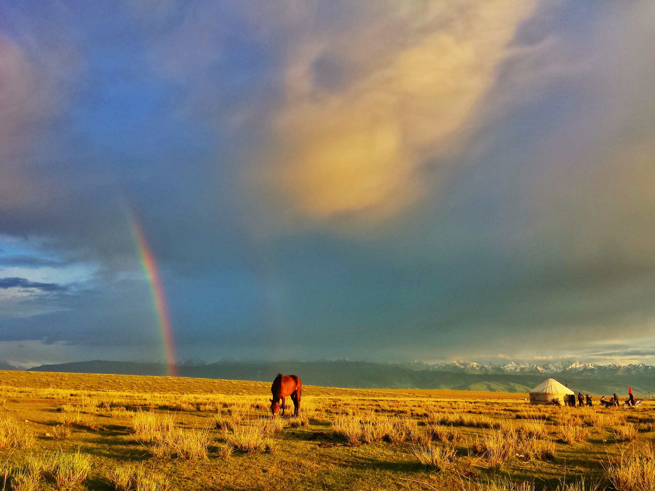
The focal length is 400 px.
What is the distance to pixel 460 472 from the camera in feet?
32.5

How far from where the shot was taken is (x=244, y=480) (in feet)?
29.5

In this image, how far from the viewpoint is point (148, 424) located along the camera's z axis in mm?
13047

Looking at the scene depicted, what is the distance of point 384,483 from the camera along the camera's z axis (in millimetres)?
8977

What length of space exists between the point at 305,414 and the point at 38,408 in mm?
14942

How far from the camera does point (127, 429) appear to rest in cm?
1527

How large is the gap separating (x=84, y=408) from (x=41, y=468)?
1400cm

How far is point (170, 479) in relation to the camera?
29.0ft

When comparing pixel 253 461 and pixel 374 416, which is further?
pixel 374 416

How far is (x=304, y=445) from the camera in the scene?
12.9 m

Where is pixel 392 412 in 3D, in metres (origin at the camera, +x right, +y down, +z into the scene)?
(4.57, 11.75, 28.08)

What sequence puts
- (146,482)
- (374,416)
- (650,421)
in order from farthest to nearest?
(650,421) → (374,416) → (146,482)

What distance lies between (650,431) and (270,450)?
814 inches

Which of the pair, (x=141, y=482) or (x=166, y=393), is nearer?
(x=141, y=482)

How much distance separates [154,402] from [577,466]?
25464mm

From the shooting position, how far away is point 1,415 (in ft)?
54.9

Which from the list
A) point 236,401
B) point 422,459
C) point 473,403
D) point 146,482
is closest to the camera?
point 146,482

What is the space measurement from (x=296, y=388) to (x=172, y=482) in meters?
13.8

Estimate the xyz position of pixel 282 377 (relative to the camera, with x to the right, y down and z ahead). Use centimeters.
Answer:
(-235, 688, 2078)

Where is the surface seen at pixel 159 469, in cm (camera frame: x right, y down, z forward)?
(-404, 538, 962)

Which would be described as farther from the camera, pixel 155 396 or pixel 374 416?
pixel 155 396

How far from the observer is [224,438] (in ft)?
42.4

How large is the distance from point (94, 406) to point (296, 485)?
1858 cm
